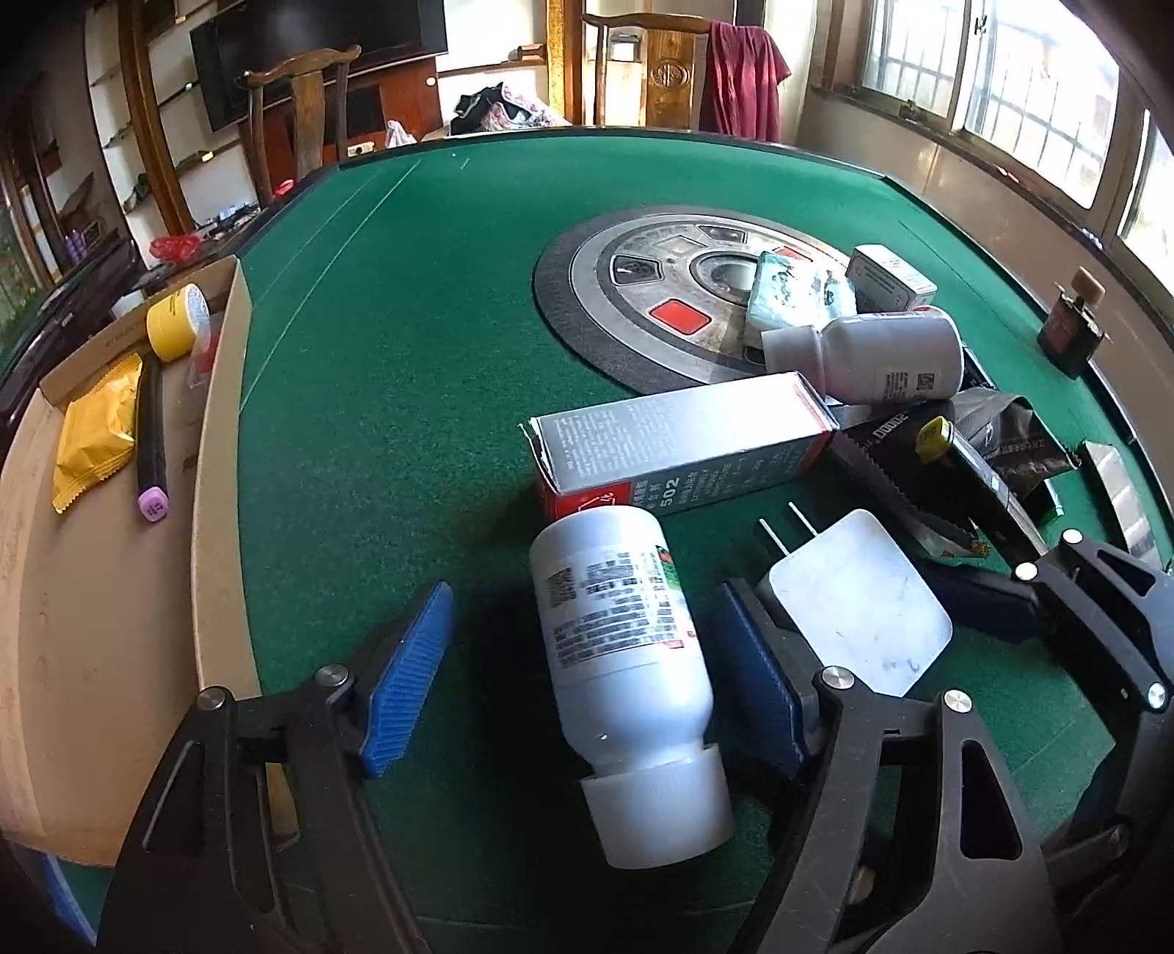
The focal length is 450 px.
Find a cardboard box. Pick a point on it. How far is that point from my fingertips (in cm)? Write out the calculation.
Where the fingertips would meet: pixel (580, 598), depth ≈ 13.1 cm
Cardboard box: pixel (670, 452), depth ≈ 11.8 cm
Forward = object depth − fingertip depth = 11.8 − 13.1 = -1.3 cm
Right of the fingertips ≈ 2.4 cm
Down from the fingertips ≈ -4.2 cm
Distance = √(forward² + right² + down²) = √((-1.3)² + 2.4² + (-4.2)²) = 5.0 cm
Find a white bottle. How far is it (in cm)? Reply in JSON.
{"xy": [633, 697], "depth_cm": 7.8}
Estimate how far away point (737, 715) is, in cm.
10.3
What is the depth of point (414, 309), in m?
0.21
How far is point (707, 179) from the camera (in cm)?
33.9
